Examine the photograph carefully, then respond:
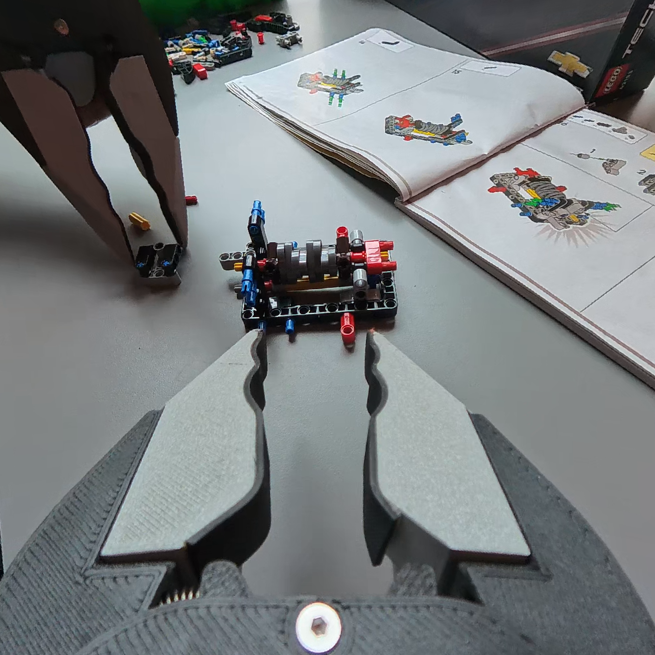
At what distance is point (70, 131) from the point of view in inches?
8.21

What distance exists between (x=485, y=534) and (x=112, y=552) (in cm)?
6.4

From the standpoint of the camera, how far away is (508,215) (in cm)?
25.7

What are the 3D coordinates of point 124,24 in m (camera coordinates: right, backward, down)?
(-0.108, -0.216, -0.159)

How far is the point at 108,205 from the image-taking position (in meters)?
0.223

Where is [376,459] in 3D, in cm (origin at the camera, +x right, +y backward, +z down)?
(1.1, -7.8, 2.9)

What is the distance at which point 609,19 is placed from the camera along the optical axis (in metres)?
0.304

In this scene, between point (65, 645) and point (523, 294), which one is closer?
point (65, 645)

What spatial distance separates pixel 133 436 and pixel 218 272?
178 millimetres

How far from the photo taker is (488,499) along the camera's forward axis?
2.73 inches

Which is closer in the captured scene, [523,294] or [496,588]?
[496,588]

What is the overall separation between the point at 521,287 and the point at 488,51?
312 millimetres

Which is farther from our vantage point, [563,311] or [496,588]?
[563,311]

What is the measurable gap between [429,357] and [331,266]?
0.234 feet

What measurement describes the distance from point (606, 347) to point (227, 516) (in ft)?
0.675

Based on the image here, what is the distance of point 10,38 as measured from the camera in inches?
7.45

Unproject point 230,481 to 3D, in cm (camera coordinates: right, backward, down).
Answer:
(-2.0, -7.1, 3.1)

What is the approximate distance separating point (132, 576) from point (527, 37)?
0.473 meters

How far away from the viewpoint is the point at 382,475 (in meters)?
0.074

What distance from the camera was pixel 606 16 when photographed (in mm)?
306

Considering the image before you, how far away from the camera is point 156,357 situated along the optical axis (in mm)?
209
